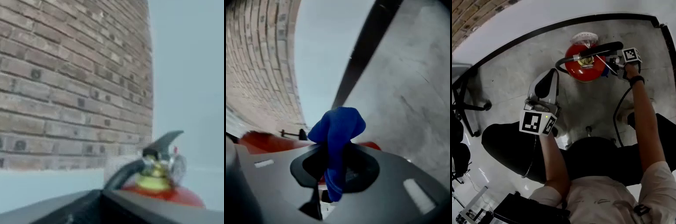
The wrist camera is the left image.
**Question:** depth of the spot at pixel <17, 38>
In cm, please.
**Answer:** About 41.2 cm from the camera.

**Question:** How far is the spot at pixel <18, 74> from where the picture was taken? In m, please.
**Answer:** Around 0.412 m.

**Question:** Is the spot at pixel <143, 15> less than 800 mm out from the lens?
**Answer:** no

